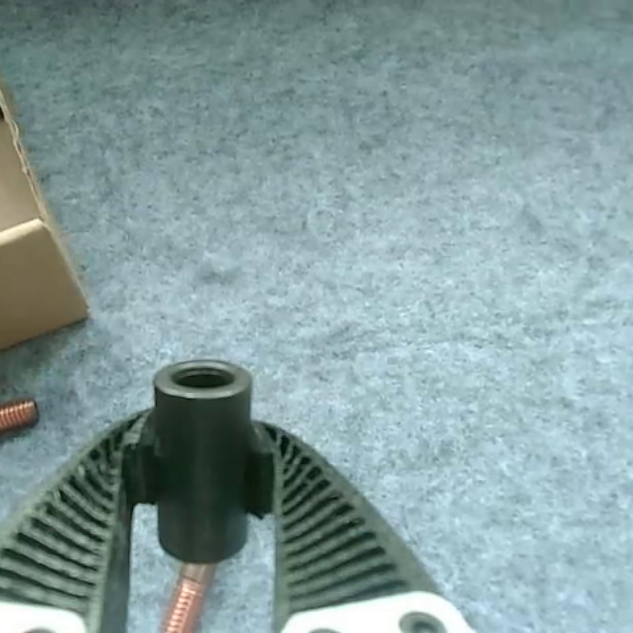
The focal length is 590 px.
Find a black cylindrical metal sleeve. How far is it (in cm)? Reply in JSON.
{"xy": [198, 414], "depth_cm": 10.9}
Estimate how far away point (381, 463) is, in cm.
18.9
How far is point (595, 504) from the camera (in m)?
0.180
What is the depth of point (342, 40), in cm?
30.1
